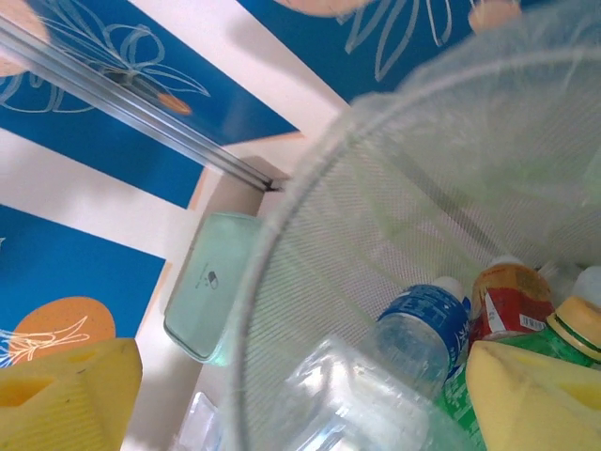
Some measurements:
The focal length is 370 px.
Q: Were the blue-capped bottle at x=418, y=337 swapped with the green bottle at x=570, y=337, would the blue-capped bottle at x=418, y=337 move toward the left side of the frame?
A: No
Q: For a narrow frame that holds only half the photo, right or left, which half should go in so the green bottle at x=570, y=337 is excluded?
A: Left
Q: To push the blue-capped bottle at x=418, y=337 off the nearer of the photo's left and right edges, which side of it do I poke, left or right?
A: Left
